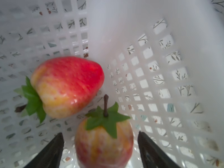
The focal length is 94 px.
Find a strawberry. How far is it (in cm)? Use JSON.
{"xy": [104, 145], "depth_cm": 7.3}
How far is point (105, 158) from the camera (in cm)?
7.1
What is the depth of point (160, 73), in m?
0.068
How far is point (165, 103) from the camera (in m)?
0.073
